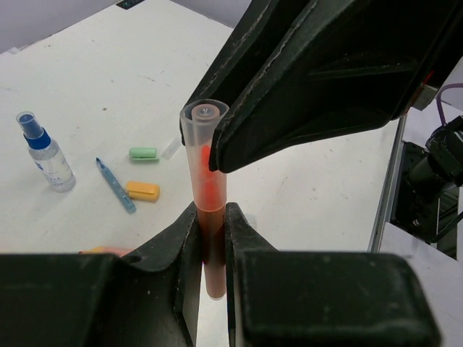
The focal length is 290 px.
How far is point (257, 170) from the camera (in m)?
0.466
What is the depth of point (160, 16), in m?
0.667
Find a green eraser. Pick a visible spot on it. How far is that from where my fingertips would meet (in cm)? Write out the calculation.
Where the fingertips would meet: at (215, 208), depth ≈ 14.9 cm
Green eraser: at (139, 153), depth ≈ 42.6 cm
Ahead = object depth − fingertip depth = 42.6 − 14.9 = 27.7 cm
Right of the fingertips ≈ -12.5 cm
Down from the fingertips ≈ -5.1 cm
Distance = √(ahead² + right² + down²) = √(27.7² + (-12.5)² + (-5.1)²) = 30.8 cm
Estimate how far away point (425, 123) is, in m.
0.601
